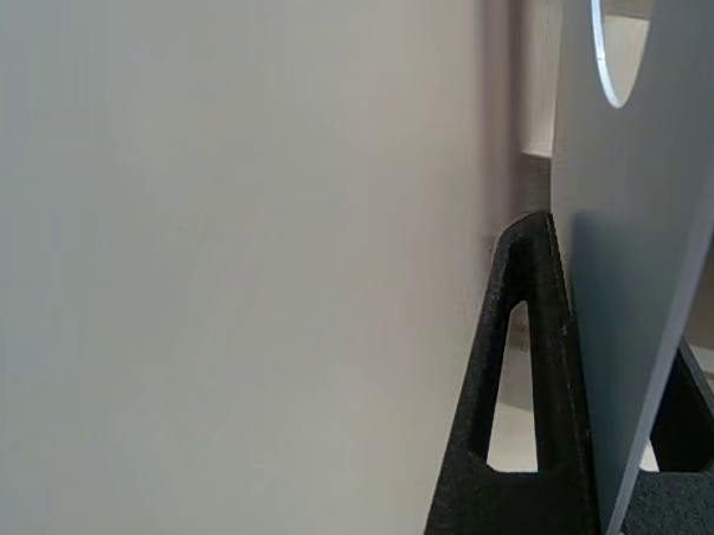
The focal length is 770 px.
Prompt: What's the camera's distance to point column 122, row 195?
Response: About 36.8 centimeters.

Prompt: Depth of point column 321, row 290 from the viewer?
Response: About 57.9 centimeters.

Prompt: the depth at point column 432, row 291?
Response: About 85.1 centimeters.

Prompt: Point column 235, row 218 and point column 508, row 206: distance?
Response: About 66.4 centimeters.

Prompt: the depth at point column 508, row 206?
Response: About 105.6 centimeters.

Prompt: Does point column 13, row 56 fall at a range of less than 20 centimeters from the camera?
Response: No.

